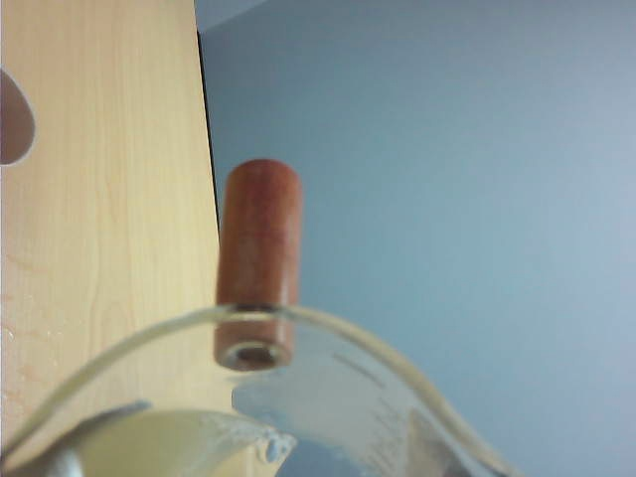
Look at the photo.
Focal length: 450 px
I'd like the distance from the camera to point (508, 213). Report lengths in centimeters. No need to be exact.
145 cm.

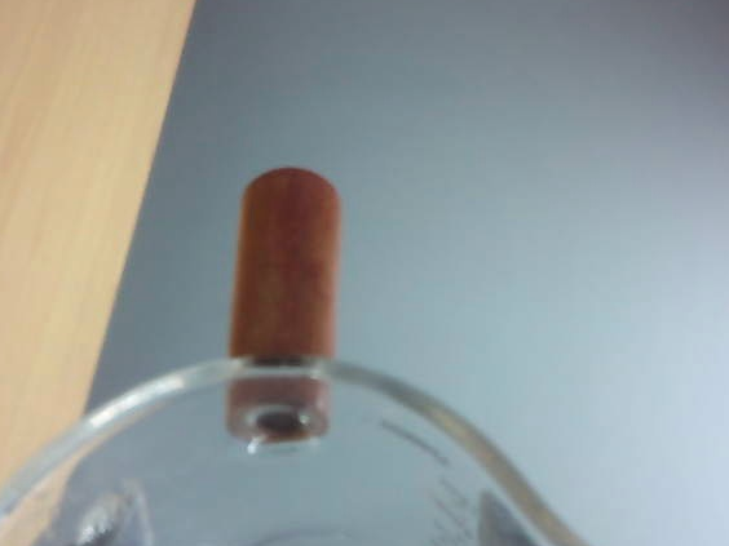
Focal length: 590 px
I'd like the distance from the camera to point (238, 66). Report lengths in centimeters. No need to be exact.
208 cm.

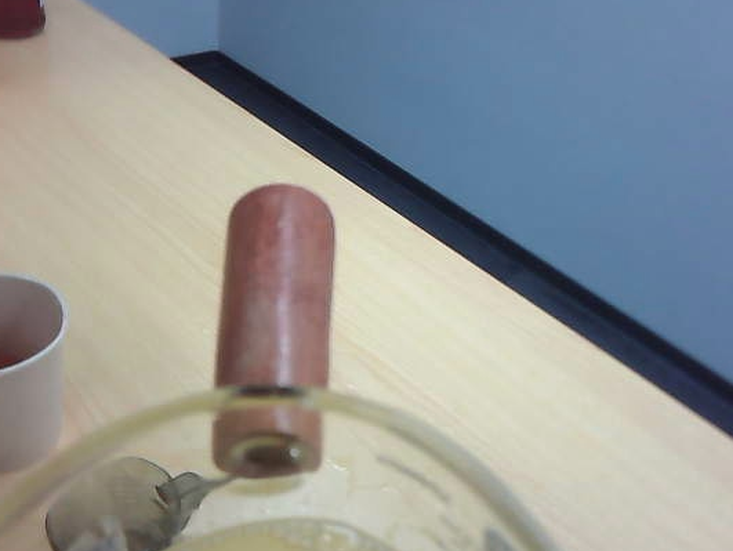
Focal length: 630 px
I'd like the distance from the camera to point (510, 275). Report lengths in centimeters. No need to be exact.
183 cm.

